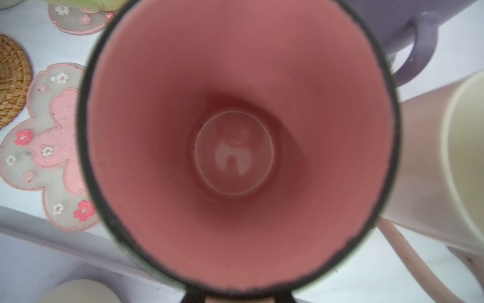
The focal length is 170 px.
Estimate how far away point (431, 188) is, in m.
0.072
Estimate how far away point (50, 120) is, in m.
0.167
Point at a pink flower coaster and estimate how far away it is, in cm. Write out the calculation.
Pixel: (39, 162)
Endpoints: (36, 75), (52, 222)
Apparent size = √((52 - 36)² + (222 - 75)²) = 148 px
Physical size ≈ 13.8 cm
Distance from the camera = focal length · physical size / apparent size = 170 · 13.8 / 148 = 15.9 cm
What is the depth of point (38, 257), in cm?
14.9
